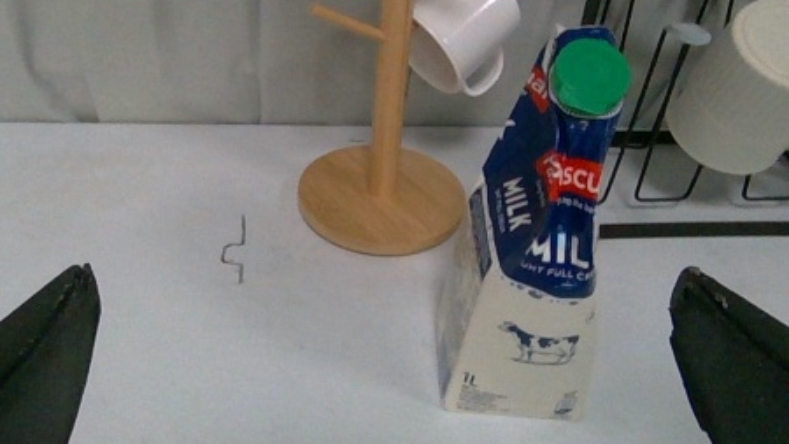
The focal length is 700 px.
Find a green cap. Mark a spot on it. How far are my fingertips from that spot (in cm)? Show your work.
Where the fingertips would meet: pixel (367, 272), depth ≈ 10.2 cm
Green cap: pixel (589, 78), depth ≈ 27.8 cm
Forward = object depth − fingertip depth = 27.8 − 10.2 = 17.6 cm
Right of the fingertips ≈ 10.4 cm
Down from the fingertips ≈ -4.0 cm
Distance = √(forward² + right² + down²) = √(17.6² + 10.4² + (-4.0)²) = 20.8 cm
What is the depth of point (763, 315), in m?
0.088
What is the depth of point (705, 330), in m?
0.092
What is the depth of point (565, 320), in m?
0.312
